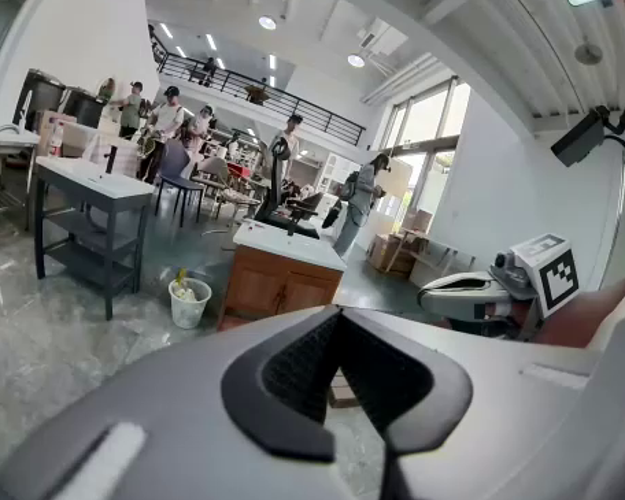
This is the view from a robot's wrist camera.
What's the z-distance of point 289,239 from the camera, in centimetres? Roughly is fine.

134 cm

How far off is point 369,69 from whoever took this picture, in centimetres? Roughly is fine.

495 cm

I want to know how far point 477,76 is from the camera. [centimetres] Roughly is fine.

111 cm

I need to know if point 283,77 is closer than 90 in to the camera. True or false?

false

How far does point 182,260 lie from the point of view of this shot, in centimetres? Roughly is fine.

156 cm

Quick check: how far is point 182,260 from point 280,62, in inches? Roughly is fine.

278 in

